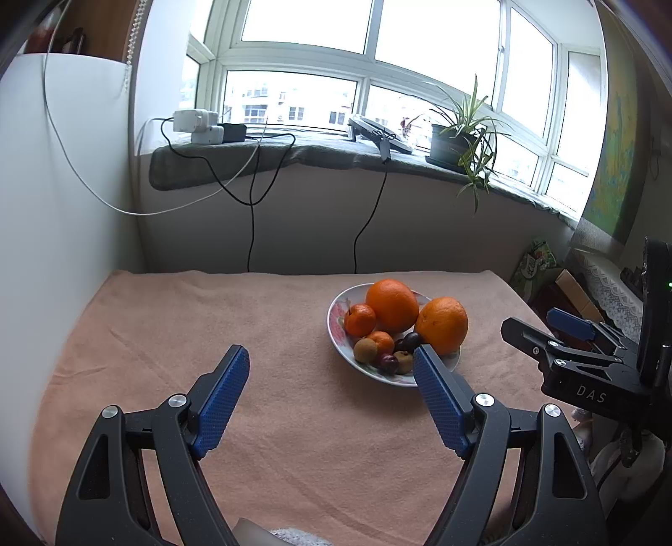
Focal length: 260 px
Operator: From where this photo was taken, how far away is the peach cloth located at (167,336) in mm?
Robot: 278
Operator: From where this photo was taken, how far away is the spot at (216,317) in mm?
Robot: 322
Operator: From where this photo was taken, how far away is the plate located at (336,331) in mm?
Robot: 301
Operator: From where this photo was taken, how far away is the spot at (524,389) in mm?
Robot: 264
